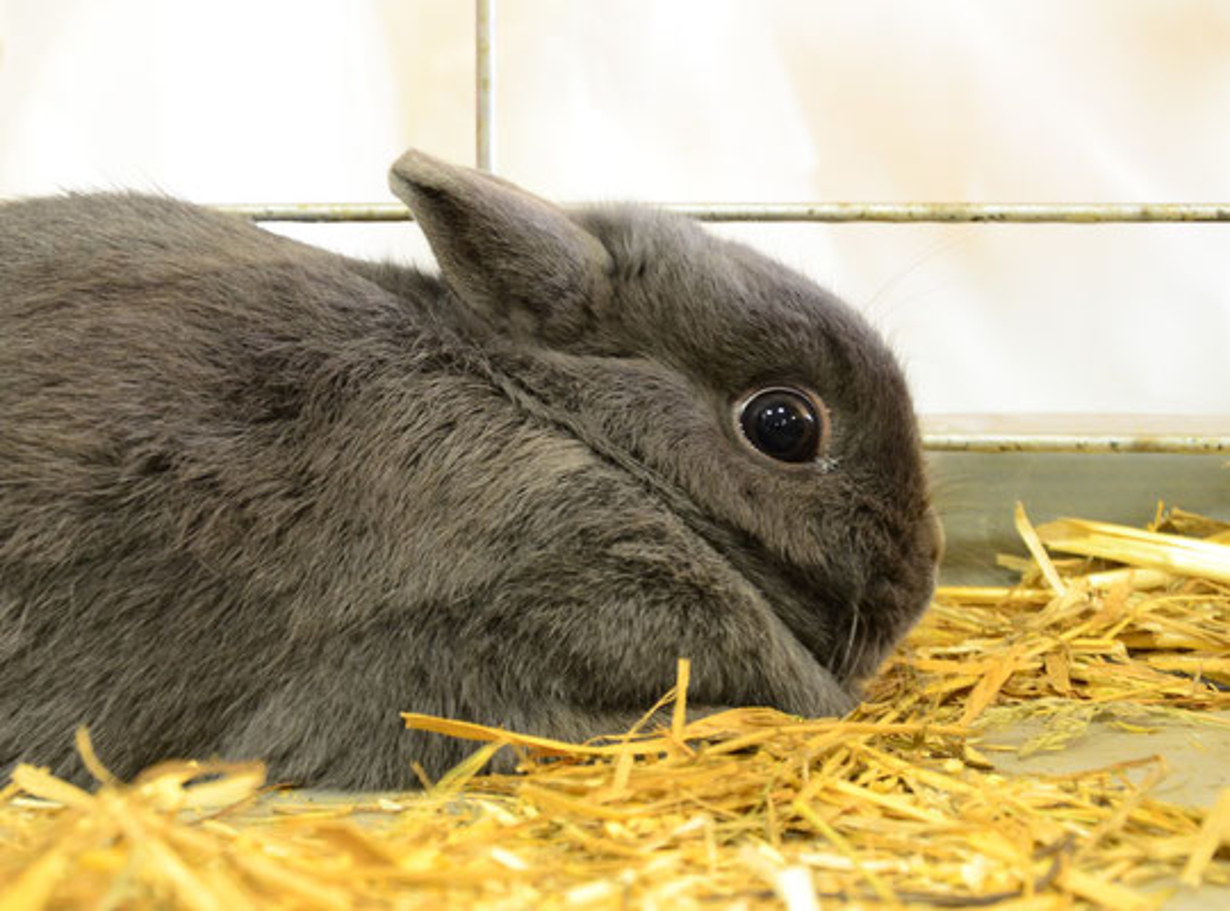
1. How far should the jaws open to grab the straw piece at pixel 1037,550? Roughly is fine.
approximately 3 millimetres
2. Please report the distance between the lens and the straw piece at pixel 1037,550. Roughly is fine.
approximately 363 millimetres
